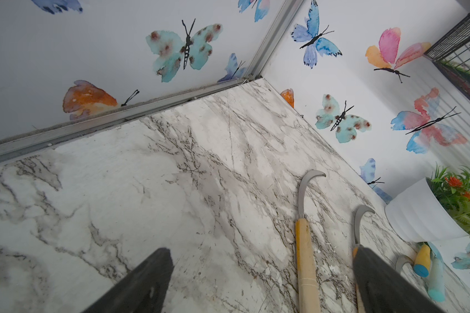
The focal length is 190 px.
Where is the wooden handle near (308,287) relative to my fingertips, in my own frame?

right 5.7 centimeters, down 14.9 centimeters and forward 6.7 centimeters

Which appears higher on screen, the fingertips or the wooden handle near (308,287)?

the fingertips

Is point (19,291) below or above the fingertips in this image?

below

